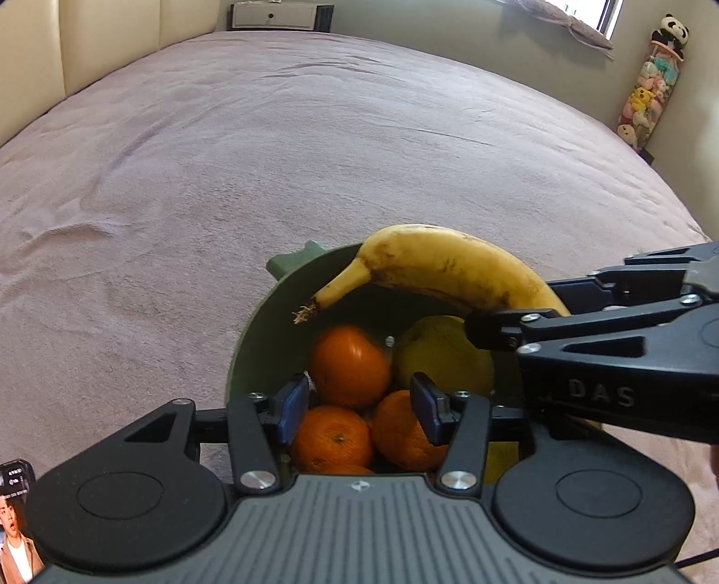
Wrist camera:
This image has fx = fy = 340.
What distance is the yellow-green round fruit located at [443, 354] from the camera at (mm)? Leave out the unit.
184
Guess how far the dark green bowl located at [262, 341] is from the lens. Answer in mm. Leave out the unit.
146
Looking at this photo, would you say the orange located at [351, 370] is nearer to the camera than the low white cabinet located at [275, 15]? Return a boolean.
True
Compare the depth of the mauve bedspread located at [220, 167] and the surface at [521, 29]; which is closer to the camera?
mauve bedspread located at [220, 167]
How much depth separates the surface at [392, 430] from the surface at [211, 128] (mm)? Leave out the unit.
264
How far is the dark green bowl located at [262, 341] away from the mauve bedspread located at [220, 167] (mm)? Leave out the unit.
297
